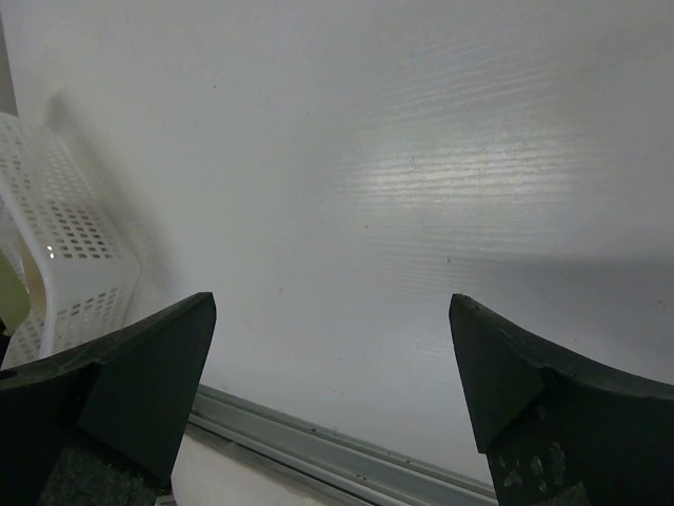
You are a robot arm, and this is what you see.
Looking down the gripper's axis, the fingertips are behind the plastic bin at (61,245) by 174 mm.
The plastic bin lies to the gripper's left.
